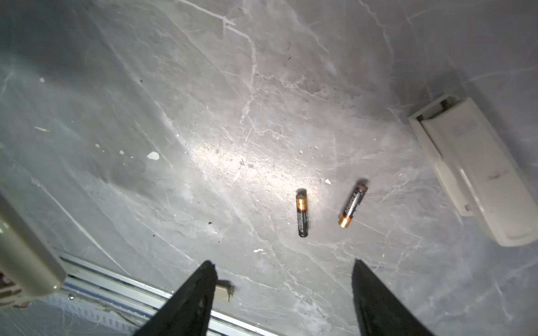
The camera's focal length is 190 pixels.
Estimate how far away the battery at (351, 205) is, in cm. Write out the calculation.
Actual span ≈ 4.5 cm
Edge pixels: (341, 226), (363, 184)
Span in pixels = √((363 − 341)² + (226 − 184)²) = 47 px
Distance = focal length × actual span ÷ span in pixels = 190 × 4.5 ÷ 47 = 18.2 cm
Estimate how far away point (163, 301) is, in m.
0.27
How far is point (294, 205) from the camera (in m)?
0.19
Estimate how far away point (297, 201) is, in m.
0.18
